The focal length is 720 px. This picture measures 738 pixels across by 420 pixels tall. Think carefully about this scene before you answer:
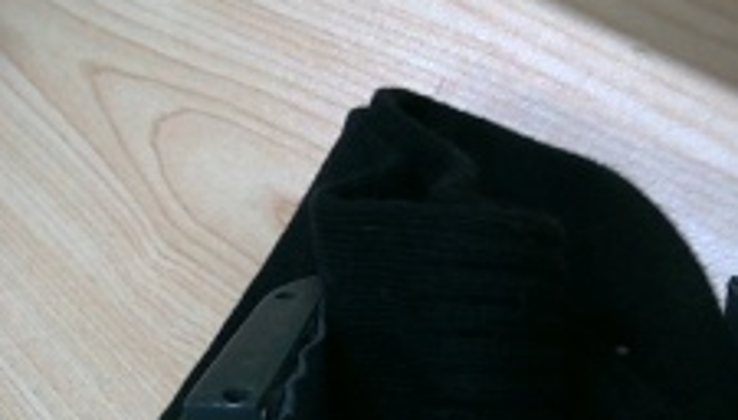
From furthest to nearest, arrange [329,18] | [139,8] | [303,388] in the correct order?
[139,8]
[329,18]
[303,388]

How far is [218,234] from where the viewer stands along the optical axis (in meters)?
0.157

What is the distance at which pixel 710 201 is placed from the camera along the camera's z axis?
113 mm

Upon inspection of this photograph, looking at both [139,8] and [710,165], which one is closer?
[710,165]

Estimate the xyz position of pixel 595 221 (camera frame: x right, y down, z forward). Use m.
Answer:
(0.030, 0.001, 0.091)

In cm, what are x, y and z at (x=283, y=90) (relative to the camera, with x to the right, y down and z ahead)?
(-1.8, -2.5, 16.2)

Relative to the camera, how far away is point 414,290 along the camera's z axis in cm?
8.2

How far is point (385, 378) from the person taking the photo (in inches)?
3.25

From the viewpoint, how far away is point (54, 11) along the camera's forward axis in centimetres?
20.6

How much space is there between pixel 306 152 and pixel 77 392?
0.072 m

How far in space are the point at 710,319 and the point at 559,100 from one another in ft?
0.194

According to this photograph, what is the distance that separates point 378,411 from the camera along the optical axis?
82 mm

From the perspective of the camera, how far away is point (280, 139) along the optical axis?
15.8 cm

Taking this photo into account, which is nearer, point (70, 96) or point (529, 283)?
point (529, 283)

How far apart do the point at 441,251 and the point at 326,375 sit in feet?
0.066

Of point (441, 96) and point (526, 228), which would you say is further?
point (441, 96)

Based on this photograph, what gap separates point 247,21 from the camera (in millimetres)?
173

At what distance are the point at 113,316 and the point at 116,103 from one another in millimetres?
53

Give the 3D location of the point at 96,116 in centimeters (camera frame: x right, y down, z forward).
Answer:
(-6.4, -2.2, 18.5)

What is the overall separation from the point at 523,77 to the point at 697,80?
3.2cm

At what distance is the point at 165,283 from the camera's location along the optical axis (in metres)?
0.159

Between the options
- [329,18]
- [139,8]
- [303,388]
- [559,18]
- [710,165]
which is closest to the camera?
[303,388]
